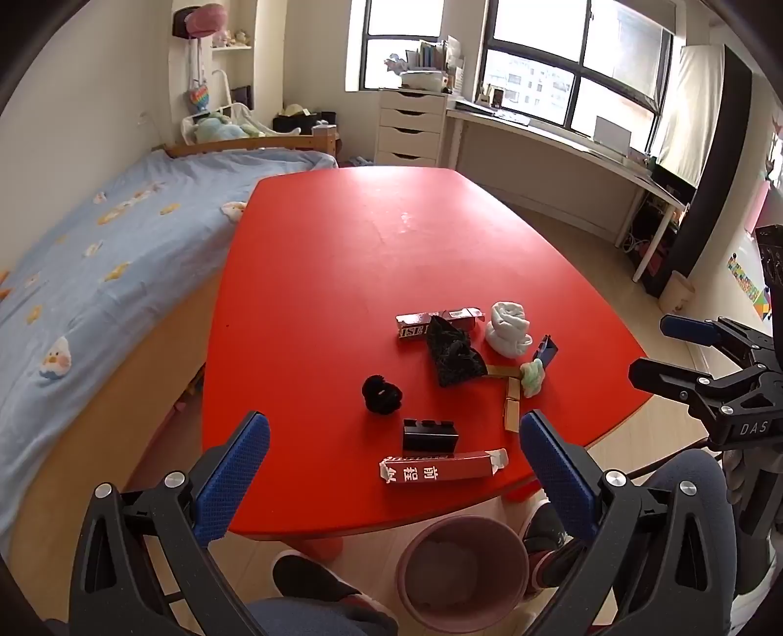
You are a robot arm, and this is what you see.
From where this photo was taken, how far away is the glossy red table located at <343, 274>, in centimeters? 36.0 centimeters.
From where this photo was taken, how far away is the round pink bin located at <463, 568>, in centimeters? 47.2 centimeters.
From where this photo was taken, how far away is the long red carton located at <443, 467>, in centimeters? 19.4 centimeters.
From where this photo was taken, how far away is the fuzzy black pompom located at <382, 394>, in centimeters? 22.7 centimeters.
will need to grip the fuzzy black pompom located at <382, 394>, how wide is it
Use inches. 1.3 inches.
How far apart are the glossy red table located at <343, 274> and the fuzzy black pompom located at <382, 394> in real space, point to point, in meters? 0.185 meters.
